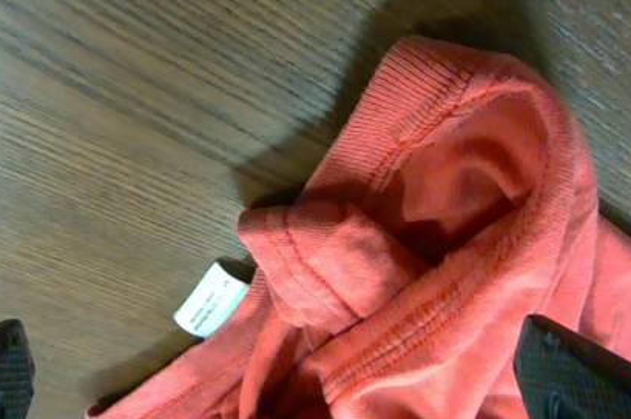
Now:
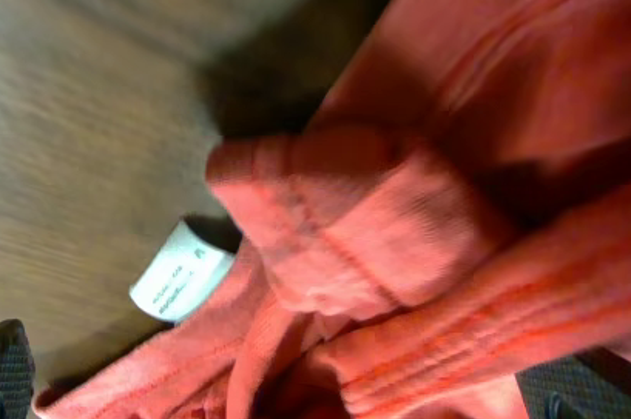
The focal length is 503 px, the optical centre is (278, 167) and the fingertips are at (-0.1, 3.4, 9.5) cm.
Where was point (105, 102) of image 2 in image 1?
[178, 186]
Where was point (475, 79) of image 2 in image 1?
[387, 176]
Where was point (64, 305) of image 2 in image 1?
[125, 327]
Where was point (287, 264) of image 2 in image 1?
[284, 285]
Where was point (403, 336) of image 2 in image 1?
[360, 337]
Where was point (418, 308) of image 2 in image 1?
[368, 318]
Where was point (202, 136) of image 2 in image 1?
[234, 207]
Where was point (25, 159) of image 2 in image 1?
[124, 219]
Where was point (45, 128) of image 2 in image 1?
[140, 201]
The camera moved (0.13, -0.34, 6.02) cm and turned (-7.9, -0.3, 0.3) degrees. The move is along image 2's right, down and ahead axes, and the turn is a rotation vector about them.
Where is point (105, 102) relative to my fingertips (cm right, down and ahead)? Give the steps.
Match in image 1: (178, 186)
Lens distortion: small
With the camera's turn undone = (178, 186) rotated by (7.9, 0.3, -0.3) degrees = (180, 117)
Shift in x = 180 - 105 = 75 px
Pixels from centre = 180 - 278 = -98 px
Depth = (focal length · move right - pixels from centre · move ahead) / shift = (503 · 0.13 - (-98) · 6.02) / 75 = (65.39 - (-589.96)) / 75 = 655.35 / 75 = 8.7 cm
Right of the camera = (x - centre x) · depth / focal length = (105 - 278) · 8.7 / 503 = -3.0 cm
Down from the camera = (y - centre y) · depth / focal length = (102 - 167) · 8.7 / 503 = -1.1 cm
From the fingertips = (right, down, depth) - fingertips = (-3.0, -1.1, 8.7) - (-0.1, 3.4, 9.5) = (-2.9, -4.5, -0.8) cm
Would the fingertips close on that exact spot? no
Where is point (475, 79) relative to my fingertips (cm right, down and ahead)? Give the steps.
Match in image 1: (387, 176)
Lens distortion: small
With the camera's turn undone = (387, 176) rotated by (7.9, 0.3, -0.3) degrees = (390, 106)
Shift in x = 390 - 475 = -85 px
Pixels from centre = 390 - 278 = 112 px
Depth = (focal length · move right - pixels from centre · move ahead) / shift = (503 · 0.13 - 112 · 6.02) / (-85) = (65.39 - 674.24) / (-85) = -608.85 / (-85) = 7.2 cm
Right of the camera = (x - centre x) · depth / focal length = (475 - 278) · 7.2 / 503 = 2.8 cm
Down from the camera = (y - centre y) · depth / focal length = (79 - 167) · 7.2 / 503 = -1.3 cm
From the fingertips = (right, down, depth) - fingertips = (2.8, -1.3, 7.2) - (-0.1, 3.4, 9.5) = (2.9, -4.7, -2.3) cm
Would the fingertips close on that exact spot? no
